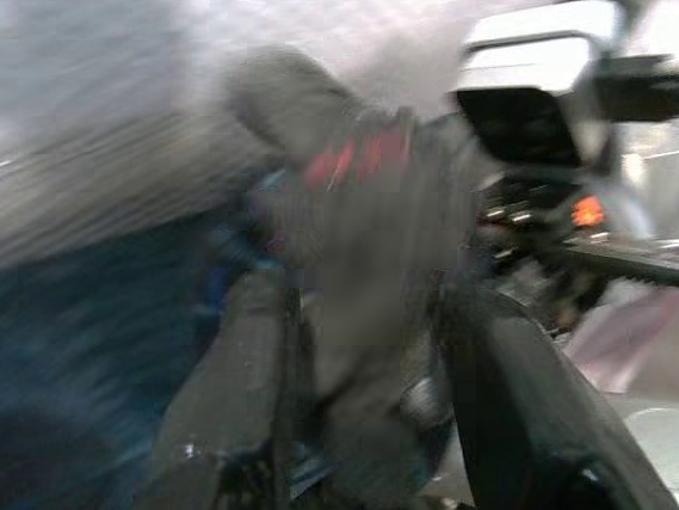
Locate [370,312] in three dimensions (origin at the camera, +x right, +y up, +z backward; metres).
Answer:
(0.006, -0.011, -0.093)

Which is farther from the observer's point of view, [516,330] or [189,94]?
[189,94]

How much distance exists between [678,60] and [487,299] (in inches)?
3.81

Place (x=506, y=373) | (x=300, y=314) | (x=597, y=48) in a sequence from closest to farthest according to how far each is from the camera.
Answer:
(x=506, y=373)
(x=300, y=314)
(x=597, y=48)

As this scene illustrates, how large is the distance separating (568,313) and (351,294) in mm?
106

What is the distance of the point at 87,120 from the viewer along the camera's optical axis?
15.9 centimetres

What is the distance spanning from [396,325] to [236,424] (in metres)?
0.042

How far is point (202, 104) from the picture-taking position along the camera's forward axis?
18.3 cm

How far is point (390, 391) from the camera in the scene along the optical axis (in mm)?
94

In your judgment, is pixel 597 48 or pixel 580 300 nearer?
pixel 597 48

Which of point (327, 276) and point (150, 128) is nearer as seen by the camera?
point (327, 276)

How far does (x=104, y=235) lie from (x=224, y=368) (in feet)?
0.588

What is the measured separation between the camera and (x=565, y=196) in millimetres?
152

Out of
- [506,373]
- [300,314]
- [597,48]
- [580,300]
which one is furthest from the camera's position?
[580,300]

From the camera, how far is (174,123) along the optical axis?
0.183 m

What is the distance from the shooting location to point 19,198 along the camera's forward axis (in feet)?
0.561

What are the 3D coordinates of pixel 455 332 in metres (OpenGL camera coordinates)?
(0.020, -0.013, -0.084)

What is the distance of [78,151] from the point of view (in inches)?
6.59

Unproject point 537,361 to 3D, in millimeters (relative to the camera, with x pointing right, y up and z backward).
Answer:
(27, -14, -67)

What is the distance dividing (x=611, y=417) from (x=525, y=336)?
0.048 feet

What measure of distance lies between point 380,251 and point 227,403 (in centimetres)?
4.4

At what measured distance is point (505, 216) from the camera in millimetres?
165

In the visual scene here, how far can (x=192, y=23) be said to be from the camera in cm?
15.2
